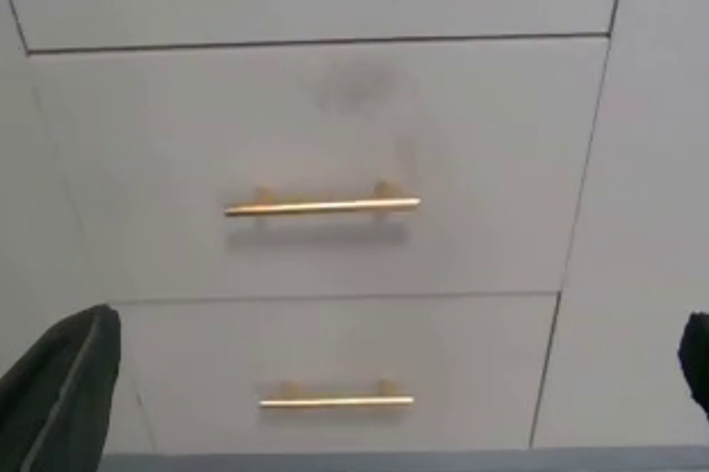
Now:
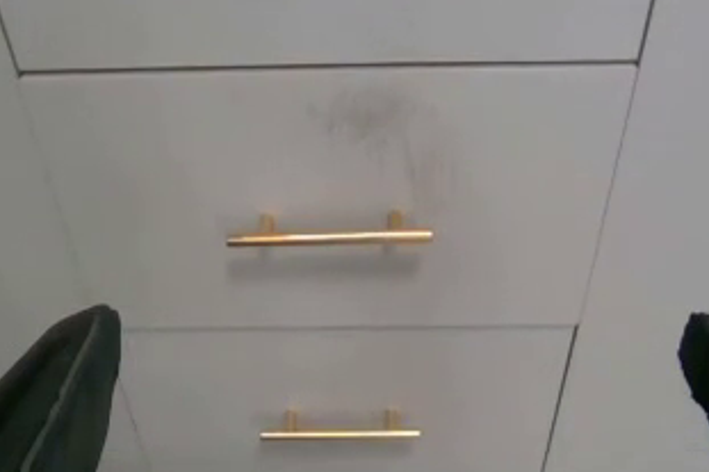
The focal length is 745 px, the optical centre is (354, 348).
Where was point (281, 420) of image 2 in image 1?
[279, 392]
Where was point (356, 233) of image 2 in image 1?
[348, 203]
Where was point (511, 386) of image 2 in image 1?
[500, 355]
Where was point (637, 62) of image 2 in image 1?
[608, 35]
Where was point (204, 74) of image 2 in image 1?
[201, 50]
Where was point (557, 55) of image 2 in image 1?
[533, 28]
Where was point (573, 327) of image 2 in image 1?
[556, 293]
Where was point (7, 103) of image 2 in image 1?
[16, 81]
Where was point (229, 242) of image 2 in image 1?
[227, 213]
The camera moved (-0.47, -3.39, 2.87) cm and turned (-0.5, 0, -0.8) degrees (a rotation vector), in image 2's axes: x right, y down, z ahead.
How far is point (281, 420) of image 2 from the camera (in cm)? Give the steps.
Match in image 1: (279, 392)
Lens distortion: small
Corrected for the turn = (279, 392) rotated by (0.5, 0, 0.8) degrees = (278, 384)
Shift in y = 384 - 420 = -36 px
Pixels from centre = 384 - 348 = 36 px
Depth = (focal length * move down - pixels from centre * move ahead) / shift = (745 * (-3.39) - 36 * 2.87) / (-36) = (-2525.55 - 103.32) / (-36) = -2628.87 / (-36) = 73.0 cm
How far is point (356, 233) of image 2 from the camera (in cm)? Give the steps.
Match in image 1: (348, 203)
Lens distortion: small
Corrected for the turn = (348, 203) rotated by (0.5, 0, 0.8) degrees = (350, 196)
Shift in y = 196 - 233 = -37 px
Pixels from centre = 196 - 348 = -152 px
Depth = (focal length * move down - pixels from centre * move ahead) / shift = (745 * (-3.39) - (-152) * 2.87) / (-37) = (-2525.55 - (-436.24)) / (-37) = -2089.31 / (-37) = 56.5 cm
